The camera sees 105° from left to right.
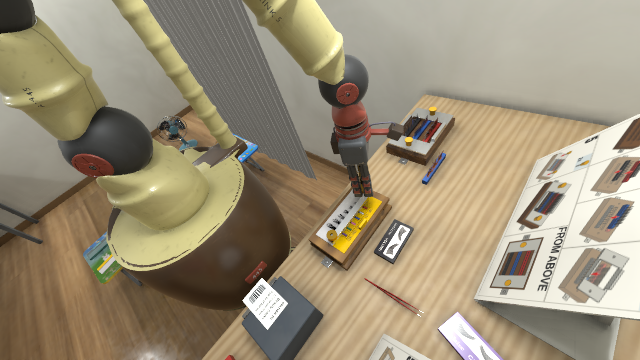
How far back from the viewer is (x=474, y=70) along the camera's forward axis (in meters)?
0.78

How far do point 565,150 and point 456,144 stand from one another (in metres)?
0.24

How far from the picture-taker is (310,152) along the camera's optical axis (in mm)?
1979

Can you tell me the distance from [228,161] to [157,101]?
2950mm

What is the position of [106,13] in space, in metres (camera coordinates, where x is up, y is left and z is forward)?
(1.580, 2.026, 2.329)

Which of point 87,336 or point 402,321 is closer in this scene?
point 402,321

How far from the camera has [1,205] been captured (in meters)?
2.24

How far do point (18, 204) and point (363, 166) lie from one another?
353.5 cm

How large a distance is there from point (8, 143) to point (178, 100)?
4.889ft

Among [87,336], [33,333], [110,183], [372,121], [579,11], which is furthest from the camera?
[33,333]

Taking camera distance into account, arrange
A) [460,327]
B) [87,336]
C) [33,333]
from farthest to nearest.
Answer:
[33,333], [87,336], [460,327]

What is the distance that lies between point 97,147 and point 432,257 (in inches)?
26.44

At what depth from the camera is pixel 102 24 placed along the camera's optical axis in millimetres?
2336

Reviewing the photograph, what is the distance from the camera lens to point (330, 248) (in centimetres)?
59.2

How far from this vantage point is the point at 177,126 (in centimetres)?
240.9

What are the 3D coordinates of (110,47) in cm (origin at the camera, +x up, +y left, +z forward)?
(131.4, 207.8, 243.4)

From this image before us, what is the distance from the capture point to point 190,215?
52.2cm

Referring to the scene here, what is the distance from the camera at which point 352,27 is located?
953mm

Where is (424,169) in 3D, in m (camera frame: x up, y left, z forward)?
(0.031, -0.307, 0.722)

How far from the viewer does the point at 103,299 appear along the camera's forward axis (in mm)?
1674

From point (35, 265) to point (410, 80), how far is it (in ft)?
10.41

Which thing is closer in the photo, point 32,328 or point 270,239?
point 270,239

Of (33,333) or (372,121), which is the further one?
(33,333)
